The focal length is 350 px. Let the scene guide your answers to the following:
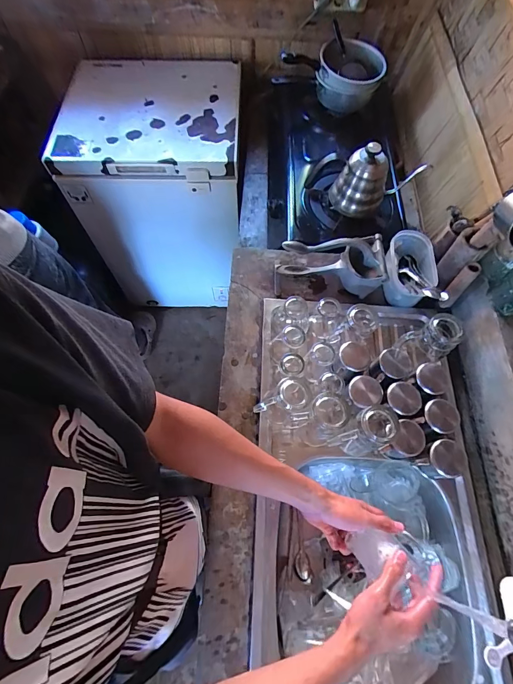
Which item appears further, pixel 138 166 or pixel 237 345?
pixel 138 166

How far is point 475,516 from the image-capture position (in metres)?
0.618

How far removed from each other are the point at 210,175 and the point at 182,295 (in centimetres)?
70.6

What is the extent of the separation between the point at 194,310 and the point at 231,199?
2.549 feet

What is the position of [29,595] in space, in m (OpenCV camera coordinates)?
(-0.142, 0.159, 0.218)

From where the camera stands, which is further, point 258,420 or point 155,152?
point 155,152

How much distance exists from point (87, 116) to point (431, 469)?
1.307m

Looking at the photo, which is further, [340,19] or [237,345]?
[340,19]

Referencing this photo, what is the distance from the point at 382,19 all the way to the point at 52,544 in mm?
1605

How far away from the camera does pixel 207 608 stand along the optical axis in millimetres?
562

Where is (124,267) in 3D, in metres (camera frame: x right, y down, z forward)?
(-0.551, -0.312, 1.456)

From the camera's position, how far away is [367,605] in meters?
0.438

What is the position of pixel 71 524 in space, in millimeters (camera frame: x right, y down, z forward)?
(-134, 132, 252)

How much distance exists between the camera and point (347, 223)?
0.957 metres

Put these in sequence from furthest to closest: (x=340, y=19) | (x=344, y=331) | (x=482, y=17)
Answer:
(x=340, y=19) > (x=482, y=17) > (x=344, y=331)

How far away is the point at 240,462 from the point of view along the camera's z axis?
46.1cm

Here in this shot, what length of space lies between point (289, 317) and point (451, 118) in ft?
2.694

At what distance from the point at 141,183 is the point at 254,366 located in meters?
0.706

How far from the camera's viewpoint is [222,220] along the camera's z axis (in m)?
1.250

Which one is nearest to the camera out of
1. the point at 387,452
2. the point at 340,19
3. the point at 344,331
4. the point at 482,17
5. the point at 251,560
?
the point at 251,560

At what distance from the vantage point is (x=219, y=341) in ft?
5.559

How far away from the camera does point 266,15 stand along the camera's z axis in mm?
1082

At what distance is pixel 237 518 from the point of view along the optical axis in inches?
24.31
